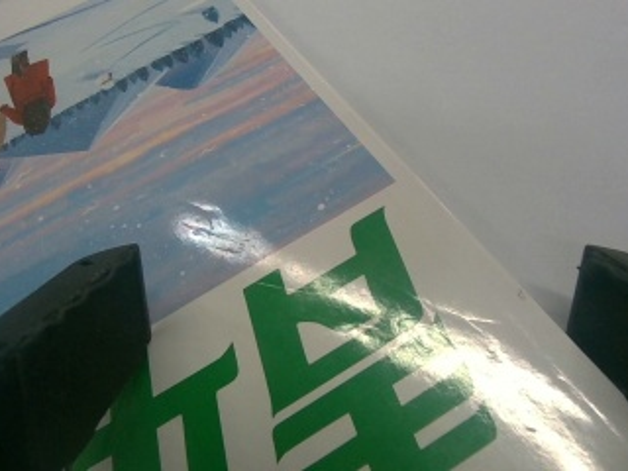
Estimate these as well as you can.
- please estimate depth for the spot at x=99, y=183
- about 123 mm
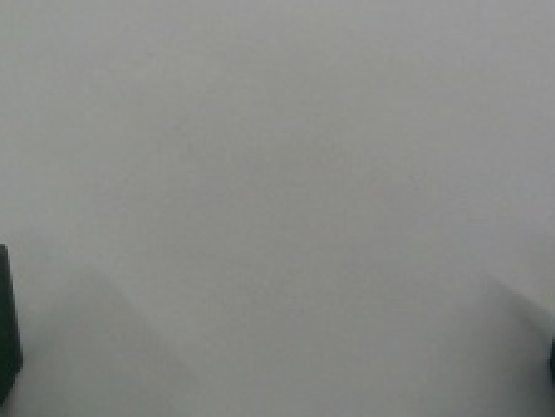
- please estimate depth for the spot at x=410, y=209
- about 110 mm
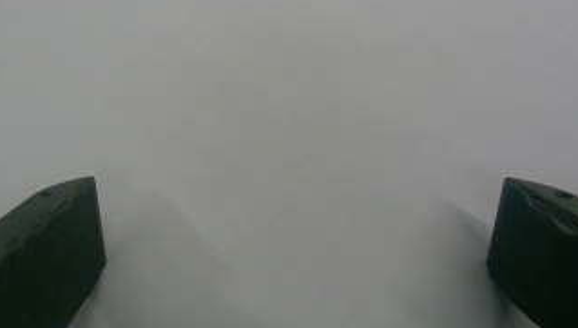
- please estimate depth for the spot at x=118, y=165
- about 102 mm
